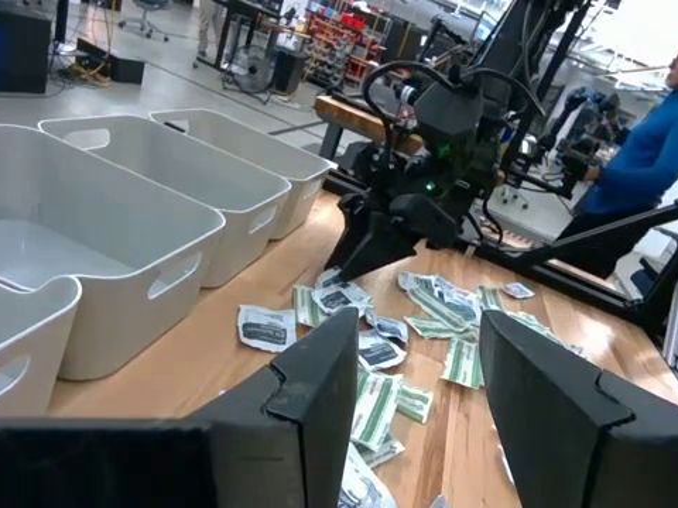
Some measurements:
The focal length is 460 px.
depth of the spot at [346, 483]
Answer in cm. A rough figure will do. 27cm
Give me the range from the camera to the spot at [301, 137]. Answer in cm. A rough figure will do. 318cm
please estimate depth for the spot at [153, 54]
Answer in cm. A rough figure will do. 402cm
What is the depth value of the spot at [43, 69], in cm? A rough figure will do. 272cm
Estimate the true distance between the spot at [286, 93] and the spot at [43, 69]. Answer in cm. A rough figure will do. 165cm
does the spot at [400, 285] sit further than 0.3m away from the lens yes
